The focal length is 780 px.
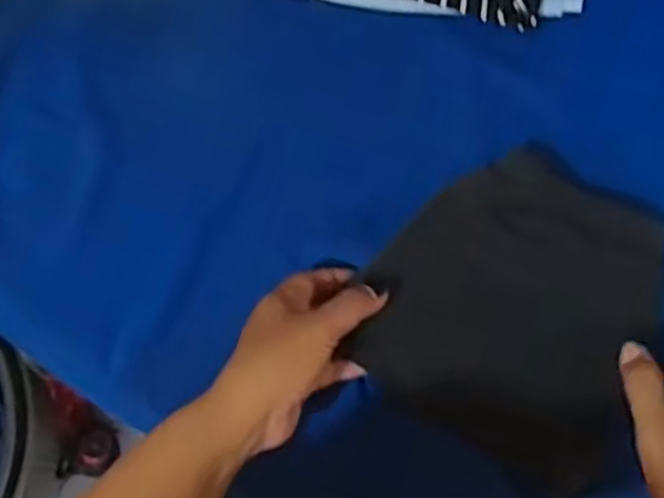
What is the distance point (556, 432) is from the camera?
0.489m

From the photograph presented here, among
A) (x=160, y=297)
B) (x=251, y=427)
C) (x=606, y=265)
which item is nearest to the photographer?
(x=251, y=427)

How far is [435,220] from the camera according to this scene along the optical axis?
1.674ft

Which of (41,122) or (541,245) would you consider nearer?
(541,245)

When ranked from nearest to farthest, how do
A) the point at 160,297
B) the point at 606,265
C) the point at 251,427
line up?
1. the point at 251,427
2. the point at 606,265
3. the point at 160,297

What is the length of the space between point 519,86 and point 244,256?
24.1cm

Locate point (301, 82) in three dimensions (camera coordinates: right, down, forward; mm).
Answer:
(-23, -129, 599)

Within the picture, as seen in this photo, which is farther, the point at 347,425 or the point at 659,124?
the point at 659,124

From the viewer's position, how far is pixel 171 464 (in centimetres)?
41.0

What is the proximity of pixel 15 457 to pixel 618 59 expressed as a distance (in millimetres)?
841

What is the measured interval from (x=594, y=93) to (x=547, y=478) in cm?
28.4

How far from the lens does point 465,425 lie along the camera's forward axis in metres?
0.507

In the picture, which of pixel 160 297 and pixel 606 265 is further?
pixel 160 297

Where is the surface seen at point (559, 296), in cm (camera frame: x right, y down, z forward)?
(14.5, 3.0, 49.3)

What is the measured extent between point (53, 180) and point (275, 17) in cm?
21.0

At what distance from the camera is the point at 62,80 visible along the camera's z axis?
582 mm

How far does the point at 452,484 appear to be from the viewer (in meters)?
0.504

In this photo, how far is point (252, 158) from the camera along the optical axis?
0.584 m

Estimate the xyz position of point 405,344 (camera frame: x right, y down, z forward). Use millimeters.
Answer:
(49, 63, 517)

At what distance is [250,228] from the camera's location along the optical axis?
571 millimetres

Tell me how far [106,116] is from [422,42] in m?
0.245

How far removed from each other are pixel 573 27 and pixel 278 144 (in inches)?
9.56

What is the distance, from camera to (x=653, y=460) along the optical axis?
42.8 cm
